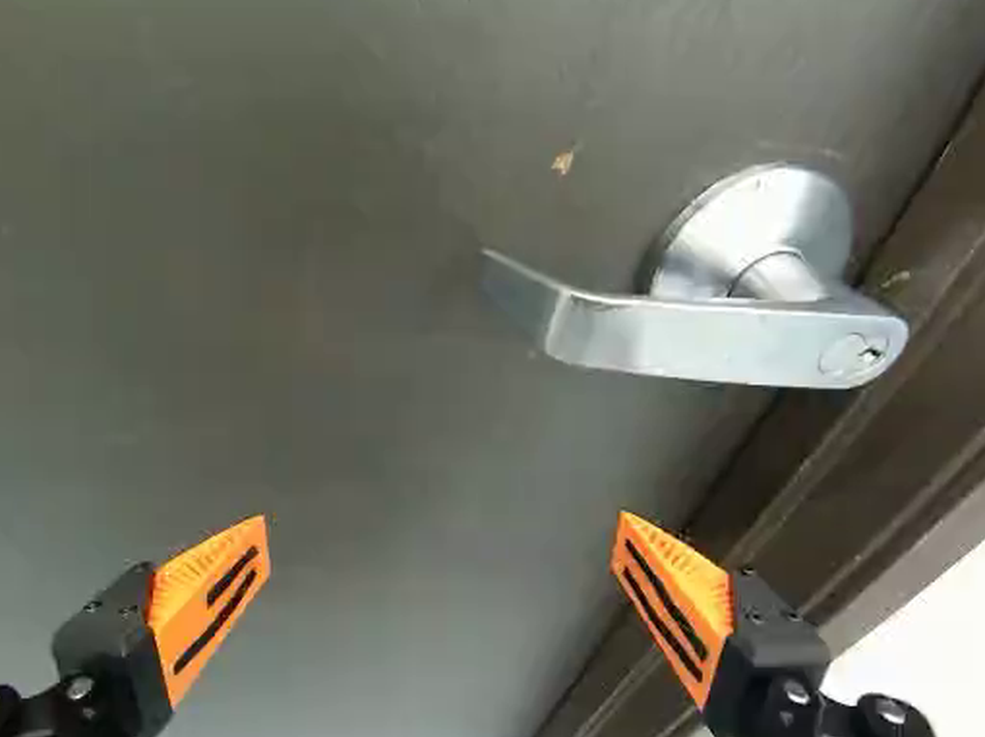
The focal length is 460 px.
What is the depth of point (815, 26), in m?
0.152
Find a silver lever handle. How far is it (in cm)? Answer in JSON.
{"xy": [746, 306], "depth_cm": 13.9}
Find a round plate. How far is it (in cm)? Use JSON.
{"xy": [767, 209], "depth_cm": 17.9}
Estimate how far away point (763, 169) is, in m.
0.176
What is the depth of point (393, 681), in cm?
40.3
